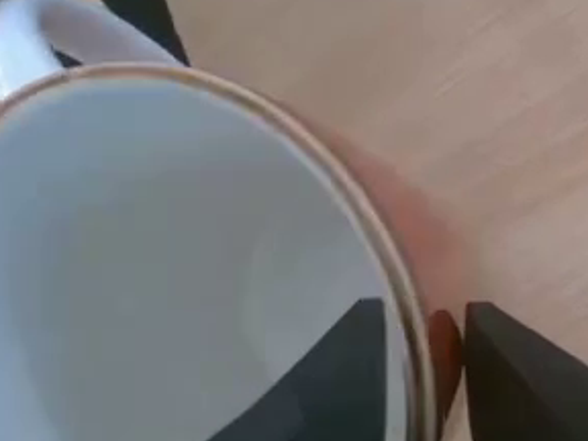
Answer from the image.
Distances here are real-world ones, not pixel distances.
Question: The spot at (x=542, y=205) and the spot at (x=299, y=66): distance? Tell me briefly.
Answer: Around 9.3 centimeters.

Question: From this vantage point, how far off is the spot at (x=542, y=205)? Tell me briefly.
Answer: Close to 19.2 centimeters.

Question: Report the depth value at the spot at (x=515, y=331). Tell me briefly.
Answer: 9.5 centimeters from the camera.

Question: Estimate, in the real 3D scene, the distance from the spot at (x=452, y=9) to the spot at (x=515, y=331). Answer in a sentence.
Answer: My estimate is 14.5 centimeters.

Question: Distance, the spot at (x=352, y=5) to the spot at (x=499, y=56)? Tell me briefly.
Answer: Roughly 5.3 centimeters.

